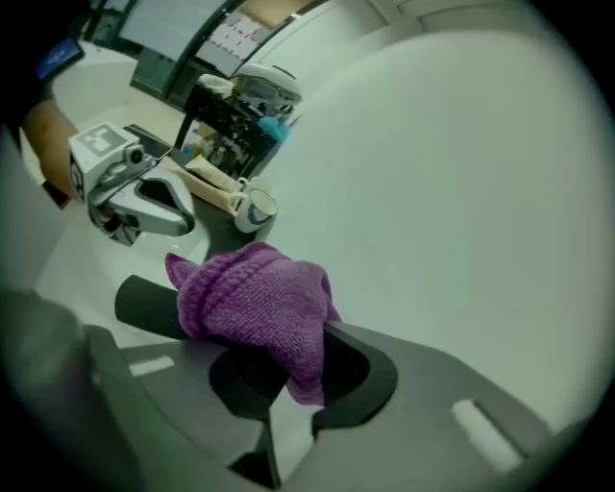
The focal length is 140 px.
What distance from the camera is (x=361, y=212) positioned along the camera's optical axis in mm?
178

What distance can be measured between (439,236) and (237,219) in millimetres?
373

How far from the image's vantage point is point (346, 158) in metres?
0.248

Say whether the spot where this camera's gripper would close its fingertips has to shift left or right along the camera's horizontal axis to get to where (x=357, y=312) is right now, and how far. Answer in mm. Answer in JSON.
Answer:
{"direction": "right", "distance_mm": 57}

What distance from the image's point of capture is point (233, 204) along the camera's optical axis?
342mm

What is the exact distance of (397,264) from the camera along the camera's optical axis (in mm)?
125

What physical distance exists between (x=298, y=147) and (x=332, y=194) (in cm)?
36.9

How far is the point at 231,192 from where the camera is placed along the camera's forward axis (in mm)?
360

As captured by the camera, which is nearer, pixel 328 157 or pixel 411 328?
pixel 411 328

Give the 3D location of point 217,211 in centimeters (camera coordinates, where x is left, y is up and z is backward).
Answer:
(22.5, 8.3, -32.4)

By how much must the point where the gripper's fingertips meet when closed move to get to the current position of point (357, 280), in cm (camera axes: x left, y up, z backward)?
(-6.0, 1.6, -4.1)

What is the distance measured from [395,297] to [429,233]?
0.221 feet

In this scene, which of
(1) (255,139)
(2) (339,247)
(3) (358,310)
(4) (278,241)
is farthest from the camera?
(1) (255,139)

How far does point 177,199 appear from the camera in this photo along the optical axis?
0.129 m

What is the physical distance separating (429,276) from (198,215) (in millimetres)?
409

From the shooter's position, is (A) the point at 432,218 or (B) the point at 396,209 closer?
(A) the point at 432,218

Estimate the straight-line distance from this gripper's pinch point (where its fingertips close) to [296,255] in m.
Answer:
0.135

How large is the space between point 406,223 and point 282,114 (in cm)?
119.3

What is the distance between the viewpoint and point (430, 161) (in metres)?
0.131

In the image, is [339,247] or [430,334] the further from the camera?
[339,247]

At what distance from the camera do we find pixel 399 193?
0.489 ft

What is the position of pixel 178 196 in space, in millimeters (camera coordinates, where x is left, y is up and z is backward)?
(150, 57, -131)

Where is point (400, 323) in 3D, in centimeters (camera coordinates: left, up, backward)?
(-7.9, -6.7, -10.3)

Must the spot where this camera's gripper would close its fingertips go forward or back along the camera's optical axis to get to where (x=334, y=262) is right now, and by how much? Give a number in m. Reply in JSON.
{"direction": "forward", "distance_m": 0.071}

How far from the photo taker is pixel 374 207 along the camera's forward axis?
16.8 cm

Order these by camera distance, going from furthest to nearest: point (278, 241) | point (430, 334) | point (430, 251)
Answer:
point (278, 241) > point (430, 251) > point (430, 334)

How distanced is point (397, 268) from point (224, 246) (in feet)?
1.074
